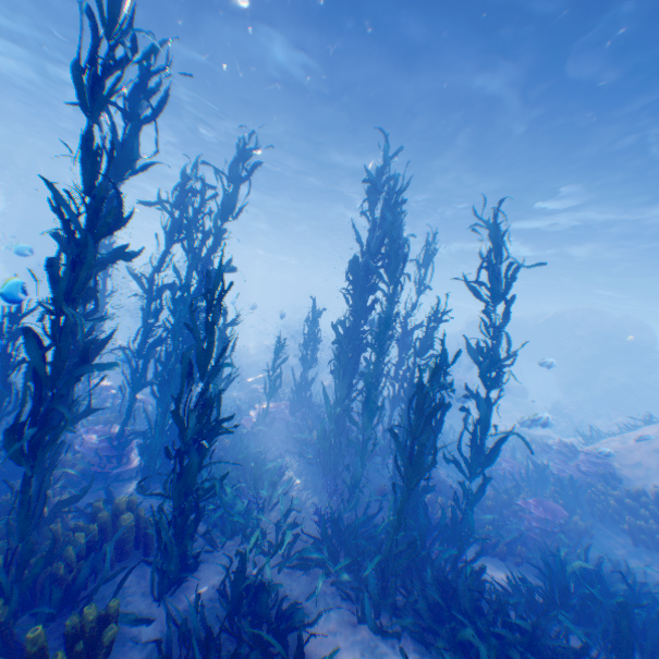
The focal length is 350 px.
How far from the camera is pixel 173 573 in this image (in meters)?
4.95

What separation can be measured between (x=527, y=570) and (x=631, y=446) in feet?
20.9

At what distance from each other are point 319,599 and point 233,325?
539 centimetres

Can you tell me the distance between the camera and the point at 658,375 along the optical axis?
25.4 m

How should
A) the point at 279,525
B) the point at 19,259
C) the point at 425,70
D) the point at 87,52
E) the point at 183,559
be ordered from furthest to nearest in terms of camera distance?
the point at 19,259 > the point at 87,52 > the point at 425,70 > the point at 279,525 > the point at 183,559

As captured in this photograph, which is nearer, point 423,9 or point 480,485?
point 480,485

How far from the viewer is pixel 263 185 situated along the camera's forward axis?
22.6 meters

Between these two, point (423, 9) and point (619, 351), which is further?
point (619, 351)

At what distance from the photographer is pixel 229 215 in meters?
8.11

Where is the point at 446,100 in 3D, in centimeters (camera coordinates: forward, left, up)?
(1176, -397, 781)

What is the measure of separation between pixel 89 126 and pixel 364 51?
31.4ft

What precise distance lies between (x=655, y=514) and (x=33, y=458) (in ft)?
41.1

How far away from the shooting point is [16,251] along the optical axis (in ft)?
33.0

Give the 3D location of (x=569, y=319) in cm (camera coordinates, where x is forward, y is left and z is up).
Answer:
(2949, -2010, 86)

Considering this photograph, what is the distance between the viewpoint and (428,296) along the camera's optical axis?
59.2m

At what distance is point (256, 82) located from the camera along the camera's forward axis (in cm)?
1256

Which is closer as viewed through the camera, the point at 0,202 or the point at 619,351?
the point at 619,351

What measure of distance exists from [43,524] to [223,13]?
42.4 feet

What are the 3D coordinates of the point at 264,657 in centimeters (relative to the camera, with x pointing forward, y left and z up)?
(425, 79, -392)

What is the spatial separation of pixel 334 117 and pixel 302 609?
601 inches

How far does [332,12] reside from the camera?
9.20 metres

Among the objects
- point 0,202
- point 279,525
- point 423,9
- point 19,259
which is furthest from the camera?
point 0,202

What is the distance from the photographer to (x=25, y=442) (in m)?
7.37
